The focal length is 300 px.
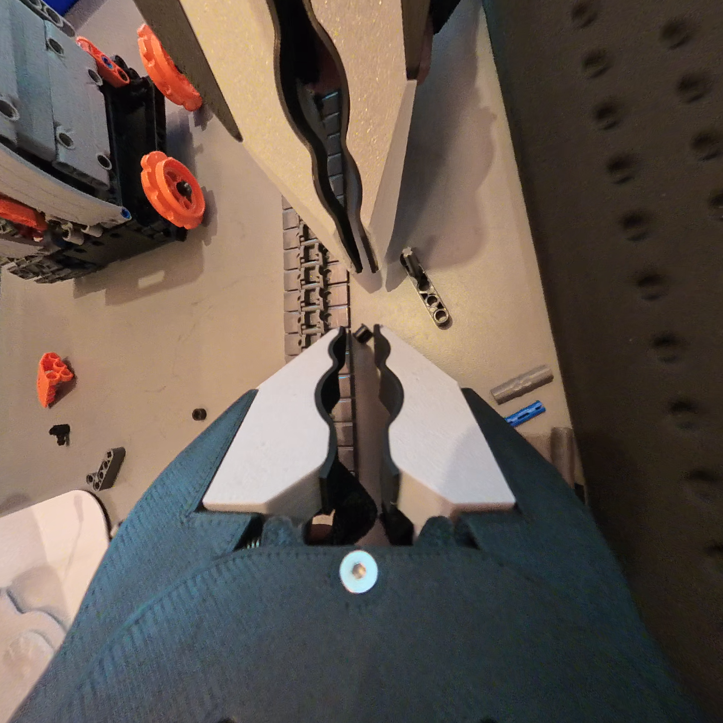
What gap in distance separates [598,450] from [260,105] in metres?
0.167

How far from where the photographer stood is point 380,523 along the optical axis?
146 mm

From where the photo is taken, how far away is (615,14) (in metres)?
0.111

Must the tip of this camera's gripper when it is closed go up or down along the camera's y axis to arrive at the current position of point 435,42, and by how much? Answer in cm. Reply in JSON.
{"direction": "up", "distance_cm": 14.7}

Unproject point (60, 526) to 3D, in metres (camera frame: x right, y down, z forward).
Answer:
(-0.215, 0.118, 0.216)

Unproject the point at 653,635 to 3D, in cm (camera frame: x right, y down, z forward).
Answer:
(9.6, 9.0, 9.9)

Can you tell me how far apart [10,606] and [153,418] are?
187mm

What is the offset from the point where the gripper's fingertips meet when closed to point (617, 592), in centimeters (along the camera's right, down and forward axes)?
(4.2, 5.4, -10.1)

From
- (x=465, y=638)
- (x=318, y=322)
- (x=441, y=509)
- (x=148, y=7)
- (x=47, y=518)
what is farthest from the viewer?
(x=47, y=518)

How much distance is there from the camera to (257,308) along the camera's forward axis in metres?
0.179

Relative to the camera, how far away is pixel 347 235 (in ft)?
0.410

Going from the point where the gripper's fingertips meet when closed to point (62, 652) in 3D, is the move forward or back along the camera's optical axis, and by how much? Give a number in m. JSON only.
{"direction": "back", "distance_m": 0.107}

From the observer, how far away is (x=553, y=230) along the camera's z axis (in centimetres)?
11.9

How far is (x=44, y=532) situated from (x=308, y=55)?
0.337 meters

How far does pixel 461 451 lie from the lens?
74mm

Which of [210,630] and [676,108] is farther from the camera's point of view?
[676,108]

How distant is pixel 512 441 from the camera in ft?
0.252

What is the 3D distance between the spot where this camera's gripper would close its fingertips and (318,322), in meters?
0.026

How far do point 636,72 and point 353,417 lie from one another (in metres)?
0.173

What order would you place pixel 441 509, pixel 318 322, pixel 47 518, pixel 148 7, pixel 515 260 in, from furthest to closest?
pixel 47 518 > pixel 318 322 > pixel 515 260 > pixel 148 7 > pixel 441 509

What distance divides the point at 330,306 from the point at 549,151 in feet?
0.371

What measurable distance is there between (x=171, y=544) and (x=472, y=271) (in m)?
0.144

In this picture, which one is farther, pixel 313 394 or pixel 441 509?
pixel 313 394

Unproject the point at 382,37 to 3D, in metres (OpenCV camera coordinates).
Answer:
(0.006, -0.092, 0.086)

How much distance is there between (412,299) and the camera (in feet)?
0.491

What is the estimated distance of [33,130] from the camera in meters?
0.132
